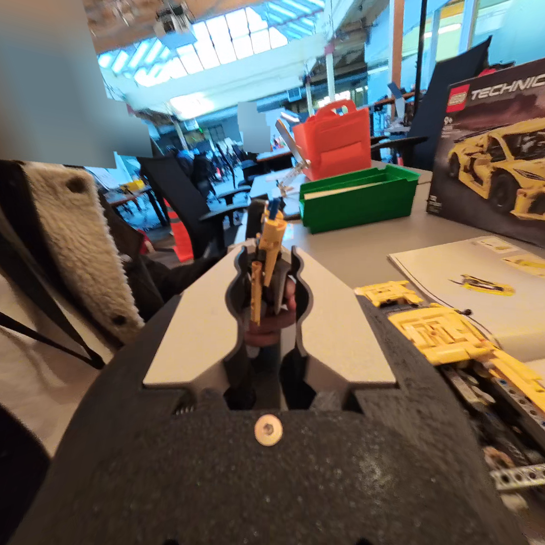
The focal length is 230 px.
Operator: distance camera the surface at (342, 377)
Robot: It's about 6.4 cm away.
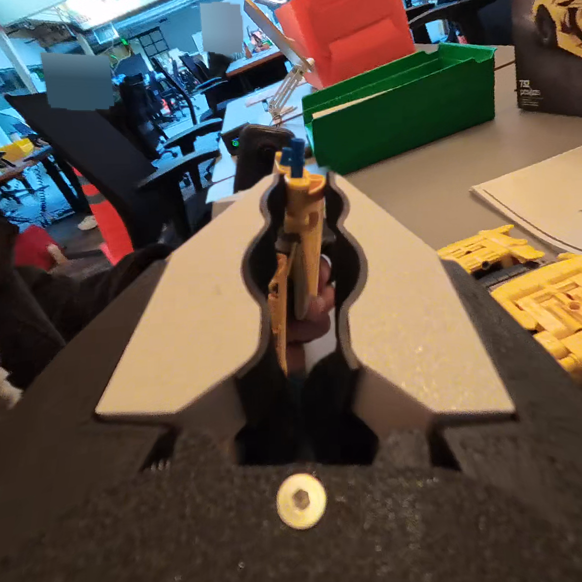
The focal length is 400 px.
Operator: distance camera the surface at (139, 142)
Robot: It's about 343.8 cm away.
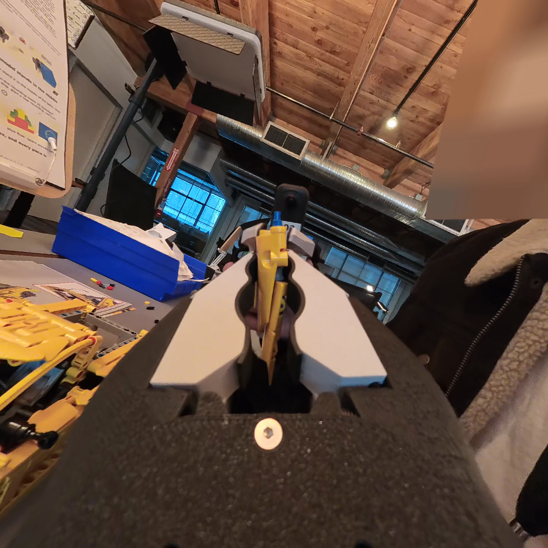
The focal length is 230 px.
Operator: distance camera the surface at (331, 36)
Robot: It's about 246.9 cm away.
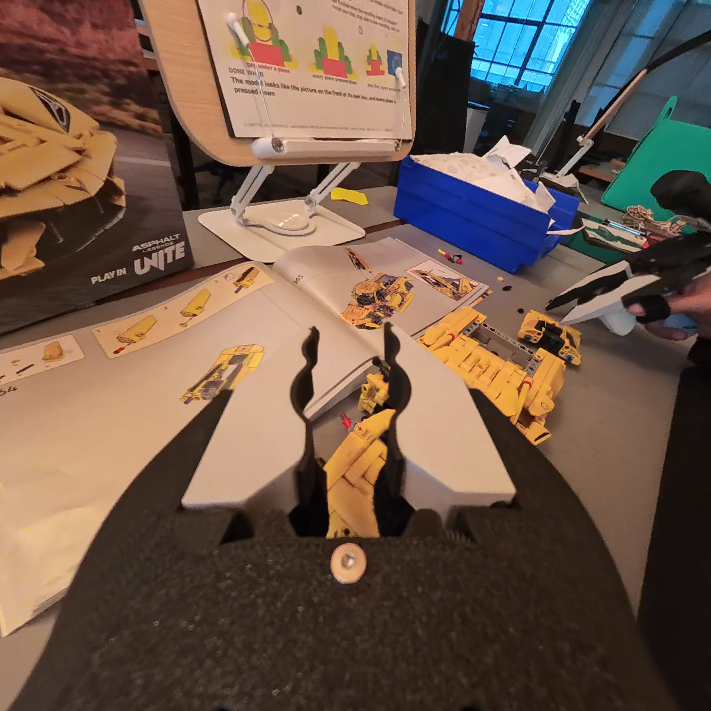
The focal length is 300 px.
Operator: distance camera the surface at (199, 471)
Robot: It's about 6.8 cm away.
